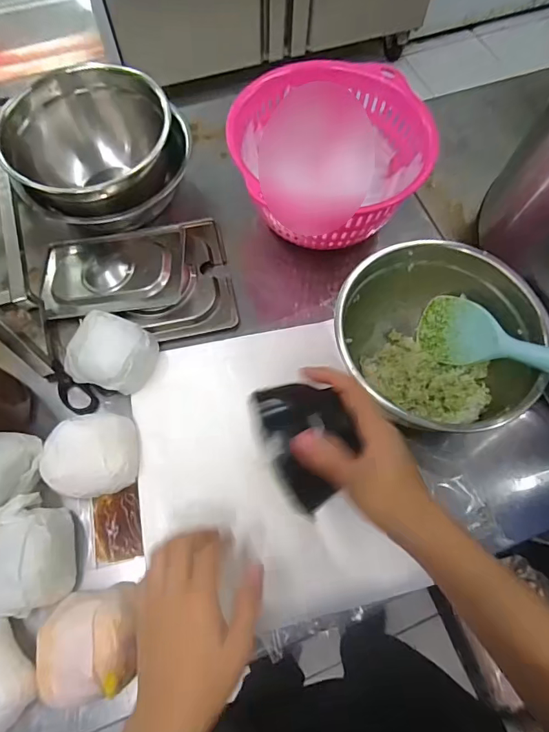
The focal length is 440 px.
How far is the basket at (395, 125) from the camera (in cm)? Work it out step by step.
Edge pixels: (225, 143), (438, 143)
True size ~ 25.4 cm
Size in the image = 438 - 225 = 213 px
Depth = focal length * true size / size in the image = 440 * 25.4 / 213 = 52.5 cm
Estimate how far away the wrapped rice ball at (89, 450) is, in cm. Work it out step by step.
Edge pixels: (40, 455), (139, 455)
True size ~ 9.5 cm
Size in the image = 139 - 40 = 99 px
Depth = focal length * true size / size in the image = 440 * 9.5 / 99 = 42.2 cm
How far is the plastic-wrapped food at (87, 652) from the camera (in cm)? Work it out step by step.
Edge pixels: (79, 592), (79, 706)
True size ~ 9.5 cm
Size in the image = 706 - 592 = 114 px
Depth = focal length * true size / size in the image = 440 * 9.5 / 114 = 36.7 cm
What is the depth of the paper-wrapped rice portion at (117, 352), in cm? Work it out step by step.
Edge pixels: (68, 343), (156, 365)
True size ~ 9.6 cm
Size in the image = sqrt((156 - 68)**2 + (365 - 343)**2) = 91 px
Depth = focal length * true size / size in the image = 440 * 9.6 / 91 = 46.4 cm
